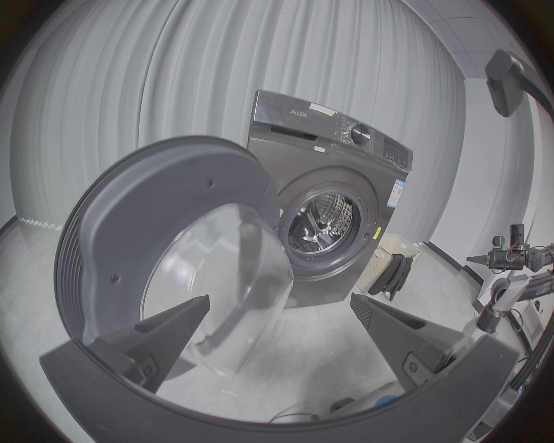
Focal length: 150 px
Question: What depth does the camera see pixel (279,108) at? Answer in cm.
Answer: around 31.0cm

Question: Tell which is farther away: the open door at pixel (173,242) or pixel (209,225).
Answer: pixel (209,225)

Question: how far away is pixel (159,170) from the camera in this shot
Answer in cm.
Answer: around 10.0cm

Question: How do pixel (189,211) and pixel (313,123) compare, which is closer to the camera?
Answer: pixel (189,211)

Question: Work out how far pixel (298,205) is from the camera's viewpoint. Answer in cm.
Answer: around 44.6cm

Question: I'm wondering how far pixel (189,211) is from the open door at pixel (173,242). Answer in cm.
Answer: around 3.6cm

